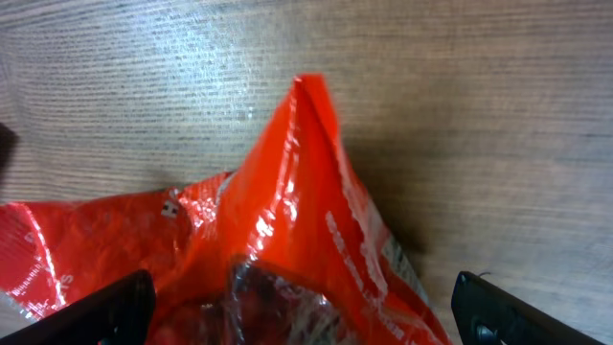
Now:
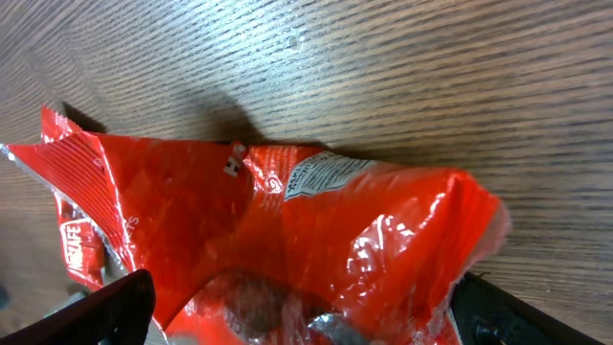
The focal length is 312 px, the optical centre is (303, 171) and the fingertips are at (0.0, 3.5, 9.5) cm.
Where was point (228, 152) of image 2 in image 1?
[164, 197]
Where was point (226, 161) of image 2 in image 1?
[162, 205]
